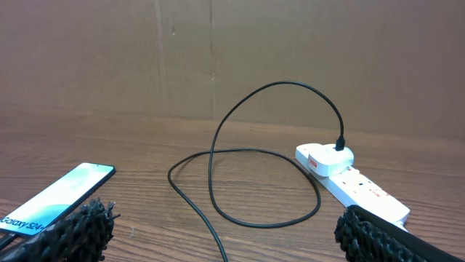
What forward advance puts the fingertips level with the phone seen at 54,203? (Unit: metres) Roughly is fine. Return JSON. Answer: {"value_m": 0.20}
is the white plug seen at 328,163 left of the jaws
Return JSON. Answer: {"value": false}
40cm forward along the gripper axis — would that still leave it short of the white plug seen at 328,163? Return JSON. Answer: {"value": false}
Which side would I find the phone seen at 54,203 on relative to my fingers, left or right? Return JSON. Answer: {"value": "left"}
